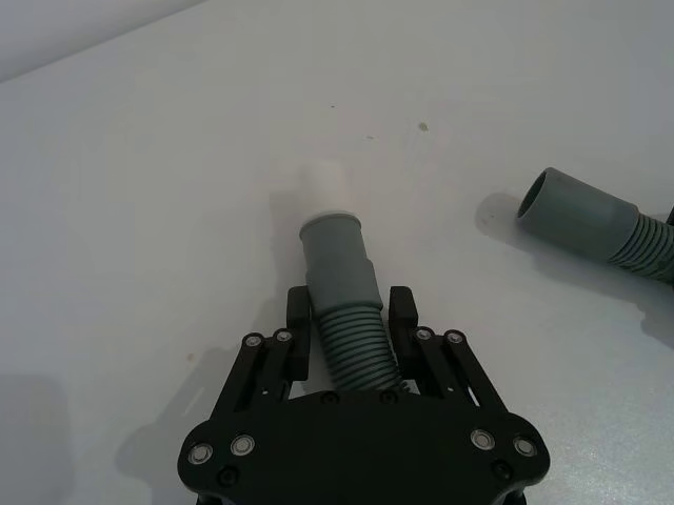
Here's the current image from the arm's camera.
Q: Using depth, how far is point (x=212, y=305) from point (x=243, y=215)? Measure in centimeters. Roughly is fine. Leave out the unit.
A: 4
Q: How long would a straight line from point (x=432, y=346) to point (x=158, y=107) be? Measure in centimeters. Roughly is fine. Leave out the unit.
A: 14
Q: Work out whether point (x=212, y=305) or point (x=158, y=107) is the more distant one.
A: point (x=158, y=107)
